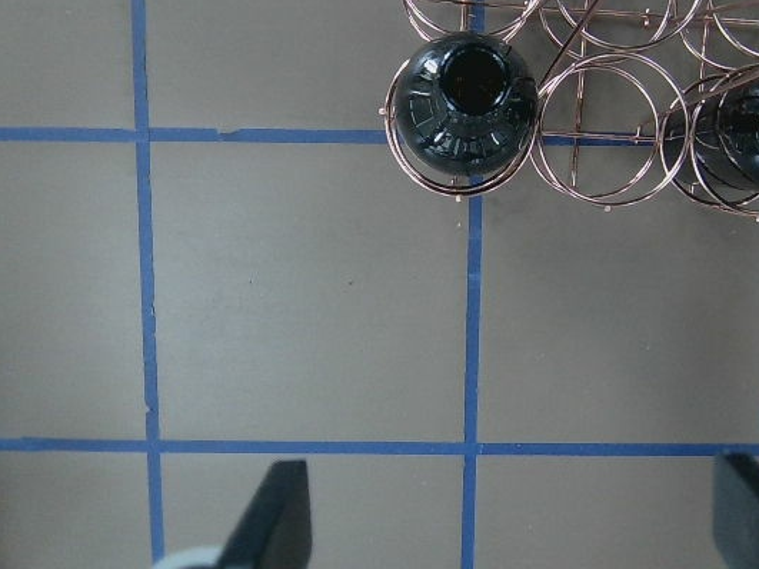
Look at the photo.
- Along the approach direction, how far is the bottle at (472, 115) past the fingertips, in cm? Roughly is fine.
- 8 cm.
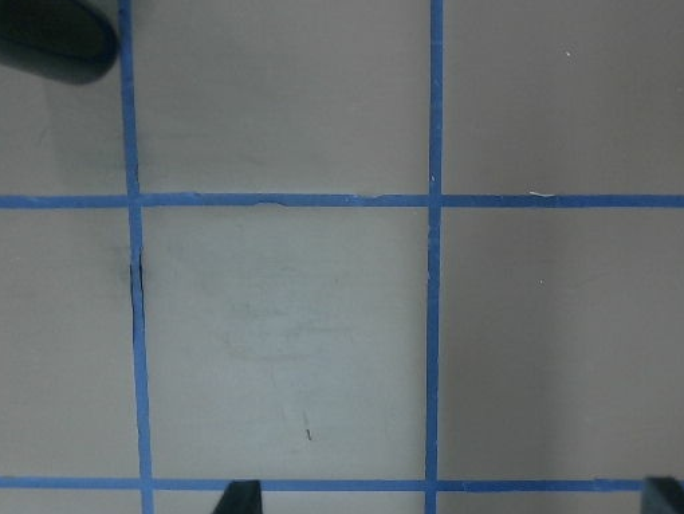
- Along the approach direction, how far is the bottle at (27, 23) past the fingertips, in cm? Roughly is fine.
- 24 cm.
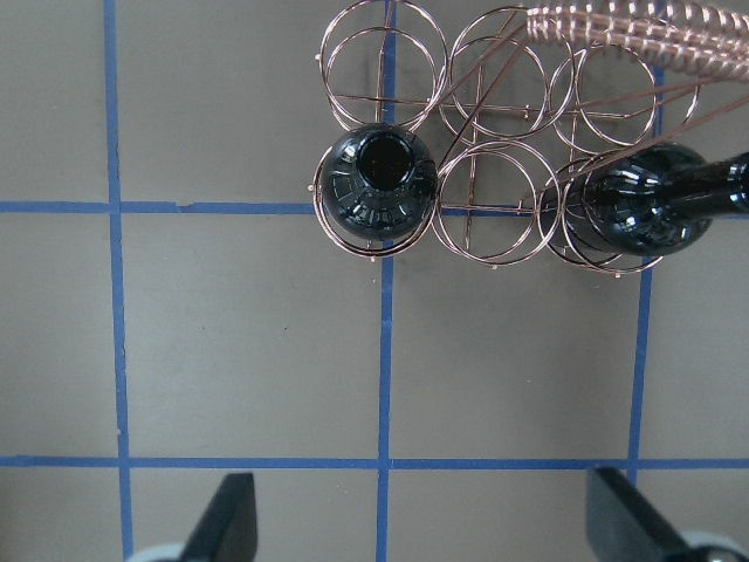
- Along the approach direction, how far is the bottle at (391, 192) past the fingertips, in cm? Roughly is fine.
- 11 cm.
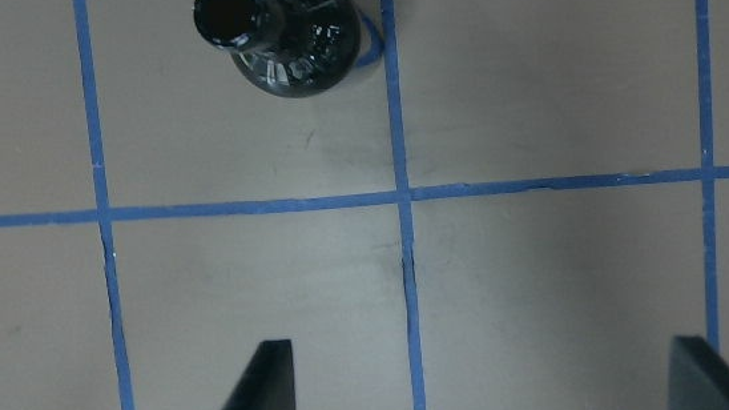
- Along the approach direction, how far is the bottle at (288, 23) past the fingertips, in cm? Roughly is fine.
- 12 cm.
